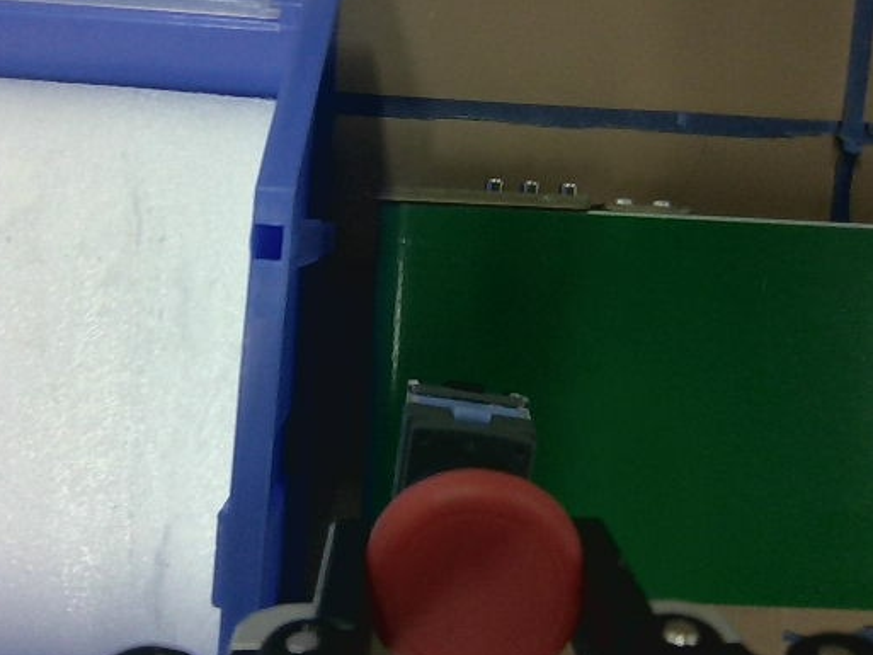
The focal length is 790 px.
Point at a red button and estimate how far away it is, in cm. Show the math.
Position in the image: (473, 555)
Endpoints: (370, 580), (581, 580)
Size in the image = 581 - 370 = 211 px
Real size: about 3.8 cm
Distance = focal length * real size / size in the image = 790 * 3.8 / 211 = 14.2 cm
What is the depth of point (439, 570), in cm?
14.3
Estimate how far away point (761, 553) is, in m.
0.330
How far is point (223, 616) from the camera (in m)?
0.264
